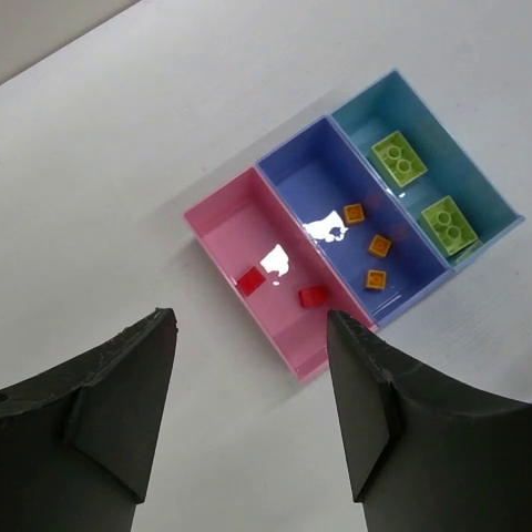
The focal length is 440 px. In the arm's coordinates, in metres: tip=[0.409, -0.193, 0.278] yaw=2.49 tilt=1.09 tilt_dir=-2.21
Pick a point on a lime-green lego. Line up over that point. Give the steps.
Lime-green lego: at (396, 160)
Going straight down, the gripper lands at: (265, 346)
Error right in the image ≈ 0.124 m
Error up in the image ≈ 0.172 m
Image right, in the arm's axes = (cos(yaw), sin(yaw)) = (cos(2.49), sin(2.49)) = (-0.795, 0.606)
Image up, in the arm's axes = (-sin(yaw), cos(yaw)) = (-0.606, -0.795)
Move = error right * image right + error up * image up = 0.124 * (-0.795, 0.606) + 0.172 * (-0.606, -0.795) = (-0.203, -0.062) m
New position = tip + move = (0.409, -0.193) + (-0.203, -0.062) = (0.206, -0.255) m
Length of the move = sqrt((-0.203)^2 + (-0.062)^2) = 0.212 m
Lined up to begin with (within 0.02 m)? 0.212 >= 0.02, so no
